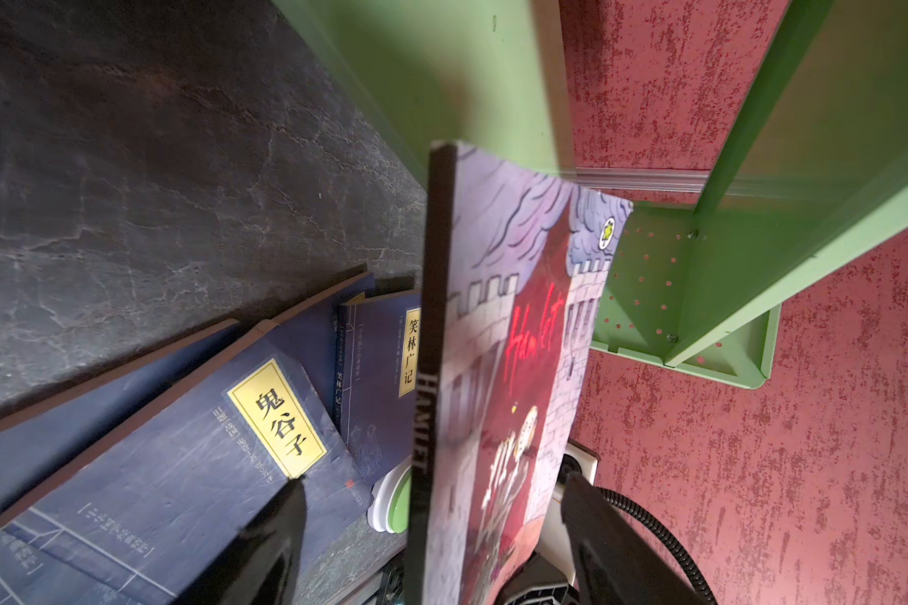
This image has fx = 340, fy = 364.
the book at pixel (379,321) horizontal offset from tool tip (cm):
left: 5.1
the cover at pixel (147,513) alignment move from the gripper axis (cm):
left: 14.9; down: 8.3
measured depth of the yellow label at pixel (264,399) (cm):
21.3
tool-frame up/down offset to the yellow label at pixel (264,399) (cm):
down: 6.1
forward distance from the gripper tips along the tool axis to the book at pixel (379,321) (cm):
21.0
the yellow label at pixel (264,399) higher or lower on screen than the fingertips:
higher
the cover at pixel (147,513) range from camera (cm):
17.6
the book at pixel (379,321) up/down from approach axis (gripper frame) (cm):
down: 7.1
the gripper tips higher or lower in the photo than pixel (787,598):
higher
